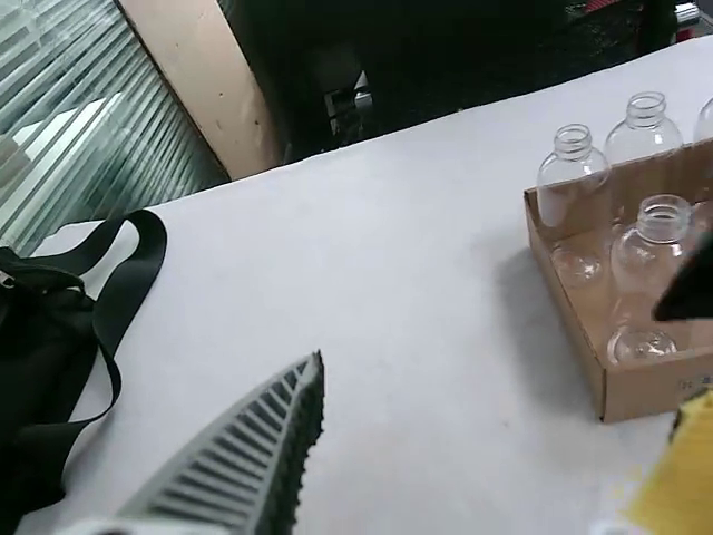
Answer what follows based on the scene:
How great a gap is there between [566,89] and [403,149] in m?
0.17

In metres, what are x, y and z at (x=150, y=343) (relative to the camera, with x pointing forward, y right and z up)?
(0.424, -0.174, -0.063)

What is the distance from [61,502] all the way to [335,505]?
0.637ft

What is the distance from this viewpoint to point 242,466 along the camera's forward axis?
0.288ft

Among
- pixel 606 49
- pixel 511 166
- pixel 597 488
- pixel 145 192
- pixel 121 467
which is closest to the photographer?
pixel 597 488

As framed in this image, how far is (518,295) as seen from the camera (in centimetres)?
35.1

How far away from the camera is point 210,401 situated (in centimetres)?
36.0

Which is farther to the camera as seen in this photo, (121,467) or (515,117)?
(515,117)

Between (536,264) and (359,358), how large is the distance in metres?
0.14

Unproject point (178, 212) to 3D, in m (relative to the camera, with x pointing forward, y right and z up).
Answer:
(0.560, -0.199, 0.063)

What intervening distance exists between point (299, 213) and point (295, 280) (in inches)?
3.60

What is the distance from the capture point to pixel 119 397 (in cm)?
39.0

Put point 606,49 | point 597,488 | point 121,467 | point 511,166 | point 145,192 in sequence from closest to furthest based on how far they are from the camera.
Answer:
point 597,488, point 121,467, point 511,166, point 606,49, point 145,192

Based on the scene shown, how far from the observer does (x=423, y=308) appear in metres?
0.37

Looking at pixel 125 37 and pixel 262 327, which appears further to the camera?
pixel 125 37

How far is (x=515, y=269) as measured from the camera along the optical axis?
369mm

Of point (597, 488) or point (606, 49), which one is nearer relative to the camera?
point (597, 488)

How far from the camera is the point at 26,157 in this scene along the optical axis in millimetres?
708

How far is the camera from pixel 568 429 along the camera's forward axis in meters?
0.28

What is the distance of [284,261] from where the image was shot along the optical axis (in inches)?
17.83

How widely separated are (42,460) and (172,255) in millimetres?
224

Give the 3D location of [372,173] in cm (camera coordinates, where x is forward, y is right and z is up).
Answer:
(51.0, 1.5, 9.7)

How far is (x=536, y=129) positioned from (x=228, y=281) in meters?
0.32
